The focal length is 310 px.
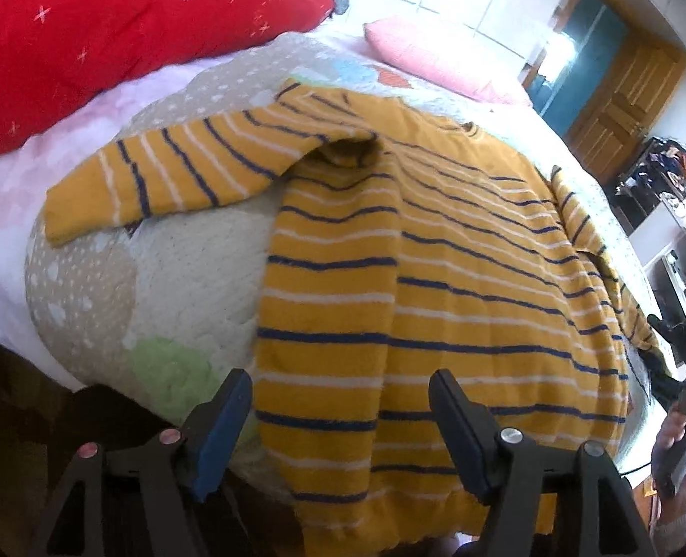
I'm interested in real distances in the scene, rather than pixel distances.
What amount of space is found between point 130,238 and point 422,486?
0.738 ft

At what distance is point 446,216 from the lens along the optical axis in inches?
9.30

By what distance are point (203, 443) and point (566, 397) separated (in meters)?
0.21

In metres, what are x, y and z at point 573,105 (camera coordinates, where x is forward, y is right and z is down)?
(2.192, 2.444, -1.881)

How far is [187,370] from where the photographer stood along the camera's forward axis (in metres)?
0.14

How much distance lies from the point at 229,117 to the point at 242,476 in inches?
12.17

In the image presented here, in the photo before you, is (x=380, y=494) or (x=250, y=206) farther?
(x=250, y=206)

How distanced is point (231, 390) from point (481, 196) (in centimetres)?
28.9

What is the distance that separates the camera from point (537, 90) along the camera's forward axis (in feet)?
7.40

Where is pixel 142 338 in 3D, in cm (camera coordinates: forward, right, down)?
(14.0, -11.0, 3.2)

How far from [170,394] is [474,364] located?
7.03 inches

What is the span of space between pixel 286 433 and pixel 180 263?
0.11 meters

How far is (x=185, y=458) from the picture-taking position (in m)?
0.06

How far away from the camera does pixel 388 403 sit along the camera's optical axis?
145 mm

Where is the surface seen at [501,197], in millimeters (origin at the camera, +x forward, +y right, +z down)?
(303, 177, -92)

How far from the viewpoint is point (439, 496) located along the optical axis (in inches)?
5.51

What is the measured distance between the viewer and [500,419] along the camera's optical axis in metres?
0.14

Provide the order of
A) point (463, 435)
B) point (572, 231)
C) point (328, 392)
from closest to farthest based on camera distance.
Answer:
point (463, 435) → point (328, 392) → point (572, 231)

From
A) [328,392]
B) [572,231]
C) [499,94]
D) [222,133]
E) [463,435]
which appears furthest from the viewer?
[499,94]

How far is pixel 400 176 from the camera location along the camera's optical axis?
0.24 m

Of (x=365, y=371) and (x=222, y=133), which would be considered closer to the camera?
(x=365, y=371)

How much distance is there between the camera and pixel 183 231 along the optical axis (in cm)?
16.3

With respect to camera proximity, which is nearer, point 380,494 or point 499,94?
point 380,494
